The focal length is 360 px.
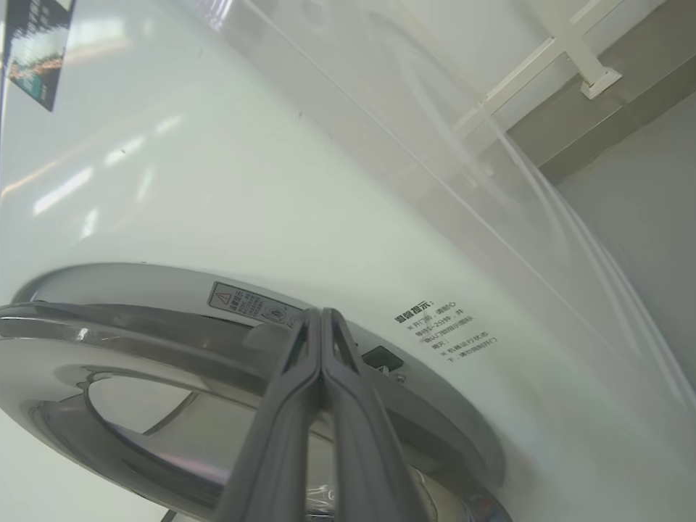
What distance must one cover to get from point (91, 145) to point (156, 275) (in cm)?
6.2

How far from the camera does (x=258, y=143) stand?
12.1 centimetres

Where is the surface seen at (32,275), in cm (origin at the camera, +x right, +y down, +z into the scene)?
(-18.7, 0.9, 19.1)

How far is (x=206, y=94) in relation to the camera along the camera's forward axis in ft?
0.36

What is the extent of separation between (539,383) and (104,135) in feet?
0.75

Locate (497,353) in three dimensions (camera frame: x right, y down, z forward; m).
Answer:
(0.072, 0.045, 0.182)

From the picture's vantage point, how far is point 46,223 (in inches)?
6.38

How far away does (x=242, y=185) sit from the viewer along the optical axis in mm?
133

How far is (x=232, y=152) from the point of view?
0.406ft

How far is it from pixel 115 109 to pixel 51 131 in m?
0.04

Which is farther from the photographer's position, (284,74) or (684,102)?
(684,102)

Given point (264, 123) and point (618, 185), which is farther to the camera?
point (618, 185)

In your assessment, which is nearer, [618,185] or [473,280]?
[473,280]

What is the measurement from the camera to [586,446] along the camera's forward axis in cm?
23.1

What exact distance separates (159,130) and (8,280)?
0.18 meters

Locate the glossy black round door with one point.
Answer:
[87, 338]

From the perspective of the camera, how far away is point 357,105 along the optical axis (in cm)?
15.2

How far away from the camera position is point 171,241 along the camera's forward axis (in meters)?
0.16
